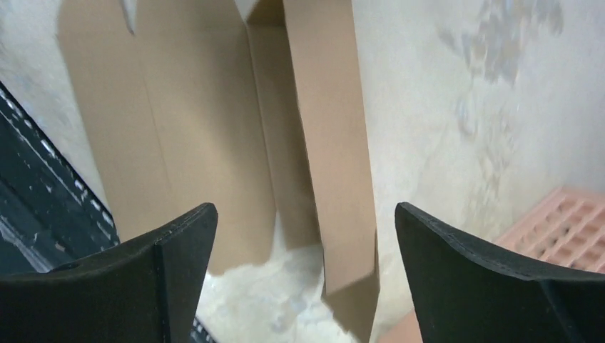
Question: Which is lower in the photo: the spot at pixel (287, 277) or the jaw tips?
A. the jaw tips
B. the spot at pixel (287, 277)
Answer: B. the spot at pixel (287, 277)

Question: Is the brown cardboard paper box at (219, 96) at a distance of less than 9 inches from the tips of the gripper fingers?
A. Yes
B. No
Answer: A. Yes

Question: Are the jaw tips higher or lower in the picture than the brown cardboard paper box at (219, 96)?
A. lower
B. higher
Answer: A. lower

